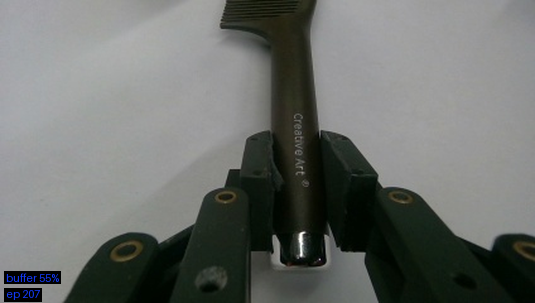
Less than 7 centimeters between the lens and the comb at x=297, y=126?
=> No
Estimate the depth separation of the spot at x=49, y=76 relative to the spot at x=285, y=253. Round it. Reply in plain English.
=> From the camera, the spot at x=49, y=76 is more distant than the spot at x=285, y=253 by 4 centimeters.
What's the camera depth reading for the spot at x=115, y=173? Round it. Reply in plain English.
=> By my estimate, the spot at x=115, y=173 is 11 centimeters from the camera.
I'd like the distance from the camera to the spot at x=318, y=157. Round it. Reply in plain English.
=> The spot at x=318, y=157 lies at roughly 9 centimeters from the camera.
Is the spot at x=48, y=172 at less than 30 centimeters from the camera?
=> Yes
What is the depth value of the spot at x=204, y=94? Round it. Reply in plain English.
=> The spot at x=204, y=94 is at a depth of 13 centimeters.
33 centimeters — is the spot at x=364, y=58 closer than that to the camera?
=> Yes
